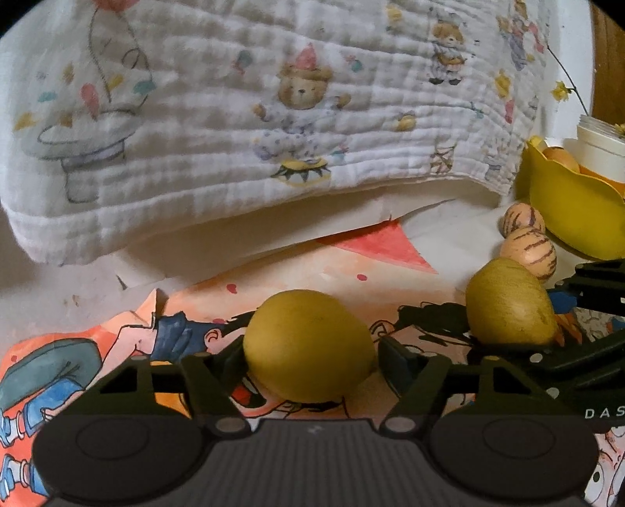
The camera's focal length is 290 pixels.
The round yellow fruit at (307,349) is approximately 2 inches in width.
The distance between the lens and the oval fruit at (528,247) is 7 inches.
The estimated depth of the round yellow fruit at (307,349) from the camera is 5 inches.
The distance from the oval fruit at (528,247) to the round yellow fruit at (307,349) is 8 inches.
